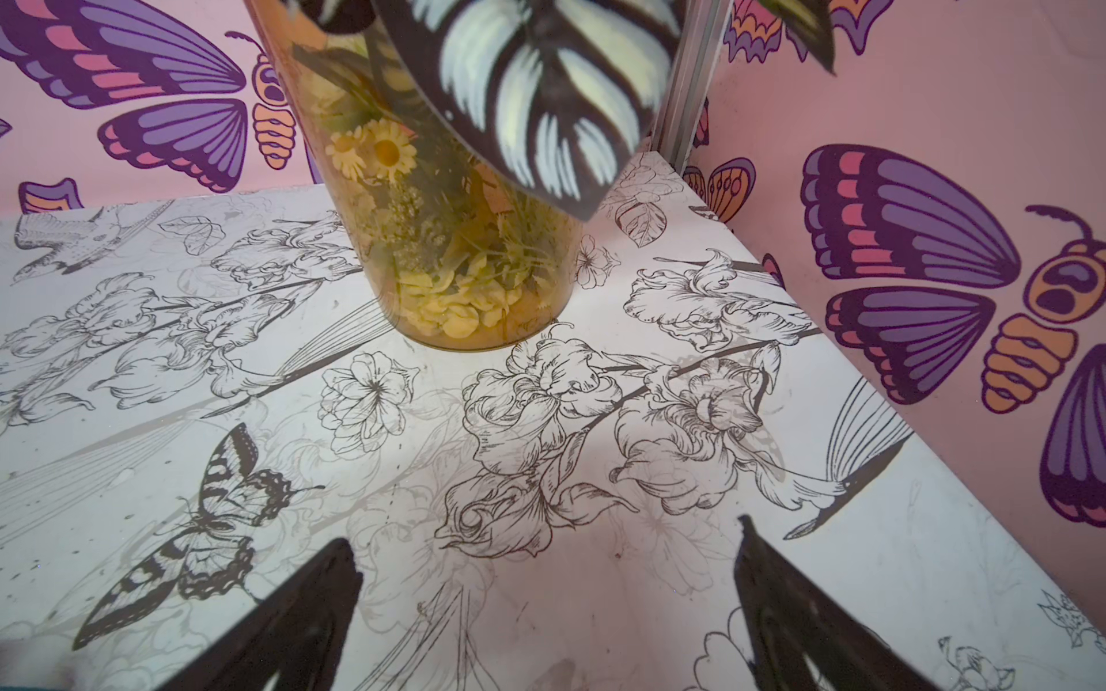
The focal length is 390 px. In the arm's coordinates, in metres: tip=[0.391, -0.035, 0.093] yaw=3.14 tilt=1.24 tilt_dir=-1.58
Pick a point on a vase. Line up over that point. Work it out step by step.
Vase: pixel (466, 250)
Going straight down, the gripper lands at: (543, 633)
Error right in the picture ~ -0.041 m
Error up in the picture ~ 0.140 m
Picture right, in the arm's axes = (cos(yaw), sin(yaw)) = (cos(3.14), sin(3.14)) = (-1.000, 0.002)
Picture up, in the arm's axes = (-sin(yaw), cos(yaw)) = (-0.002, -1.000)
Move = error right * picture right + error up * picture up = -0.041 * (-1.000, 0.002) + 0.140 * (-0.002, -1.000) = (0.041, -0.140) m
Goal = tip + move = (0.391, -0.035) + (0.041, -0.140) = (0.432, -0.175) m
Distance to move = sqrt(0.041**2 + (-0.140)**2) = 0.146 m
Already lined up (within 0.02 m)? 0.146 >= 0.02, so no
